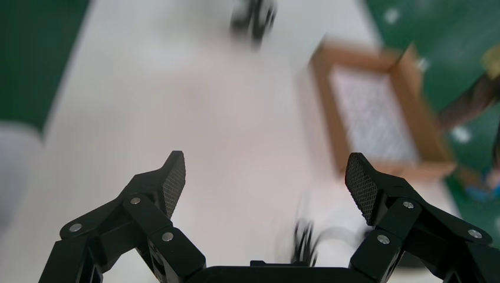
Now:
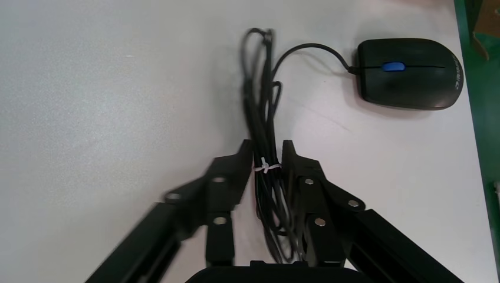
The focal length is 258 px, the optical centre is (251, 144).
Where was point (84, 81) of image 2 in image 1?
[239, 254]
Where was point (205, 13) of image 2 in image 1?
[293, 208]
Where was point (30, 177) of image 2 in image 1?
out of view
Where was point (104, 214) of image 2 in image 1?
out of view
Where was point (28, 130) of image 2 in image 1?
out of view
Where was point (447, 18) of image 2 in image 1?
[433, 187]
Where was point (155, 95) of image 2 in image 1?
[273, 258]
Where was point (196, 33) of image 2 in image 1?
[289, 221]
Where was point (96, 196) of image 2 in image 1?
out of view
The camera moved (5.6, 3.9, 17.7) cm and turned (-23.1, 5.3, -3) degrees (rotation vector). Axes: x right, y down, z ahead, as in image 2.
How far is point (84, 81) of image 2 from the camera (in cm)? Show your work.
Match in image 1: (239, 254)
Lens distortion: small
With the camera's turn undone = (239, 254) rotated by (23.1, -5.3, 3) degrees = (214, 143)
Shift in x = 214 − 84 = 130 px
Pixels from centre = 214 − 251 = -37 px
Depth = (focal length × move right − pixels from centre × move ahead) ÷ shift = (258 × 5.6 − (-37) × 17.7) ÷ 130 = (1444.8 − (-654.9)) ÷ 130 = 2099.7 ÷ 130 = 16.2 cm
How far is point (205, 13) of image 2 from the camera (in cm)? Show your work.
Match in image 1: (293, 208)
Lens distortion: small
With the camera's turn undone = (293, 208) rotated by (23.1, -5.3, 3) degrees = (267, 104)
Shift in y = 104 − 13 = 91 px
Pixels from centre = 104 − 144 = -40 px
Depth = (focal length × move down − pixels from centre × move ahead) ÷ shift = (258 × 3.9 − (-40) × 17.7) ÷ 91 = (1006.2 − (-708)) ÷ 91 = 1714.2 ÷ 91 = 18.8 cm
